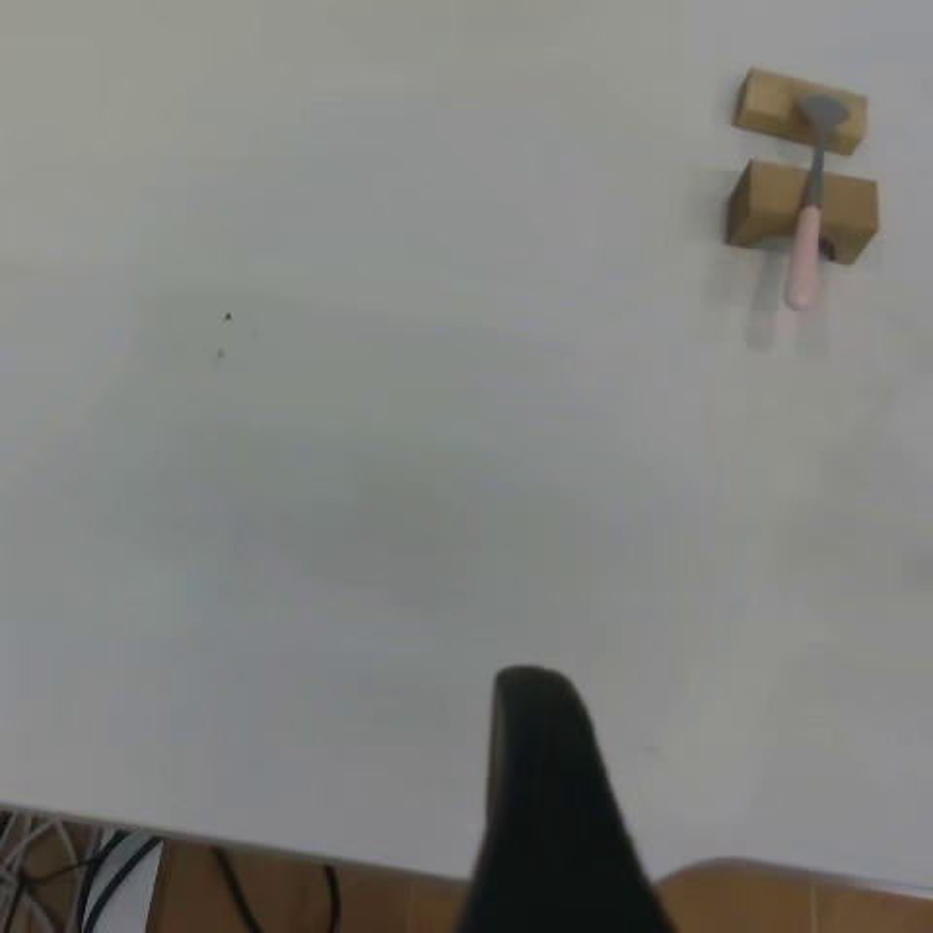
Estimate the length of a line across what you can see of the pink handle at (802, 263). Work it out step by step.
True span ≈ 4.9 cm
Edge pixels: (801, 310), (805, 207)
Span in pixels = √((805 - 801)² + (310 - 207)²) = 103 px
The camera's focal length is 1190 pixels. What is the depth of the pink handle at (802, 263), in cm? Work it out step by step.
Distance from the camera = focal length · true span / span in pixels = 1190 · 4.9 / 103 = 56.6 cm
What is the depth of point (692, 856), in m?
0.460
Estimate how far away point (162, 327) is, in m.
0.556
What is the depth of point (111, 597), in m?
0.498
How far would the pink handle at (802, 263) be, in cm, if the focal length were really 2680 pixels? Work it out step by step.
Distance from the camera = focal length · true span / span in pixels = 2680 · 4.9 / 103 = 127.5 cm
